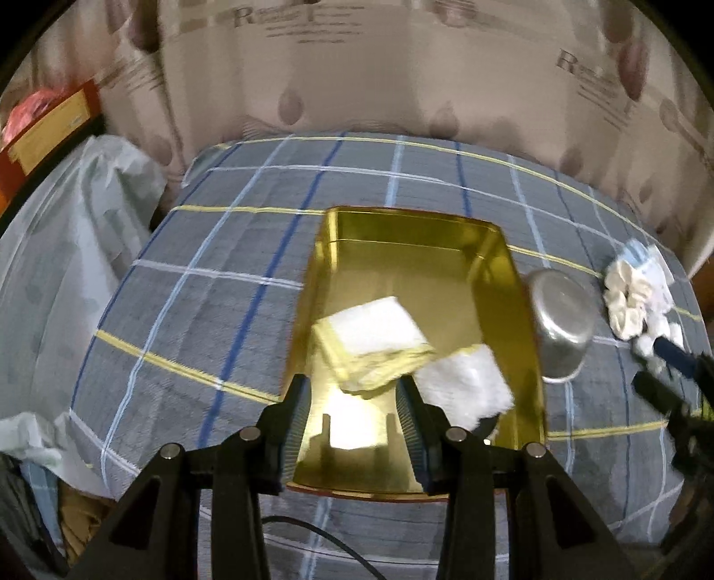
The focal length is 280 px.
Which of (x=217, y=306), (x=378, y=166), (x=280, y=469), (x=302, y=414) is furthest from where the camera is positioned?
(x=378, y=166)

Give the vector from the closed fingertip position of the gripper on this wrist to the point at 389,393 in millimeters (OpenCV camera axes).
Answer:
(29, 31, 71)

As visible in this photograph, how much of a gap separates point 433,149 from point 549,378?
392mm

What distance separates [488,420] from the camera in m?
0.167

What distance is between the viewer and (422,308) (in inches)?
9.52

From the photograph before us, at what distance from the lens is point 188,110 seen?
1.118ft

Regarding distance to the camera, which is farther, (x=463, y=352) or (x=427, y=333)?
(x=427, y=333)

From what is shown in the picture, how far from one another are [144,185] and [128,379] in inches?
26.24

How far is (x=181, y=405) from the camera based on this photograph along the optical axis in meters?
0.191

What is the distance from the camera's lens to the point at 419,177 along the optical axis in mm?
355

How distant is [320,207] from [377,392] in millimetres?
229

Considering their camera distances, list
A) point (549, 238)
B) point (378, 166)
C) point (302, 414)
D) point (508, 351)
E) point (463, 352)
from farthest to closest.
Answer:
point (378, 166)
point (549, 238)
point (508, 351)
point (463, 352)
point (302, 414)

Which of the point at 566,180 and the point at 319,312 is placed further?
the point at 566,180

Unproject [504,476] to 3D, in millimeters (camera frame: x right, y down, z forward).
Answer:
(46, 51, 62)

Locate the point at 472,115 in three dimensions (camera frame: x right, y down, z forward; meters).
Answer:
(0.207, -0.331, 0.353)

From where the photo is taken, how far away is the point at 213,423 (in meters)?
0.185

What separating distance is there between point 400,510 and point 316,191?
1.183 ft

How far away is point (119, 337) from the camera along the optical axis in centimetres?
22.2

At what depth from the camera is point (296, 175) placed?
36.2cm

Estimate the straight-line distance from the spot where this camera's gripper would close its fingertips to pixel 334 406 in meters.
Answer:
0.078

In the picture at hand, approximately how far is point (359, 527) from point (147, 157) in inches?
33.58

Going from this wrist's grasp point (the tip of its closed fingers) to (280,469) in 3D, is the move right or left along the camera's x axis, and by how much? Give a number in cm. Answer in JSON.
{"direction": "left", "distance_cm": 2.0}

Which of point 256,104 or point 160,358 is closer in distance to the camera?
point 160,358

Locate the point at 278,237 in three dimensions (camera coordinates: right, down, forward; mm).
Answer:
(-83, -79, 293)

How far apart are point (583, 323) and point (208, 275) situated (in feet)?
1.251

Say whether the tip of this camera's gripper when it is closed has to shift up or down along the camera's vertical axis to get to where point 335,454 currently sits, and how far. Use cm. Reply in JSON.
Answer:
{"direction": "down", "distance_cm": 7.1}

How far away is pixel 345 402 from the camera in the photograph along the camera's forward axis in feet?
0.650
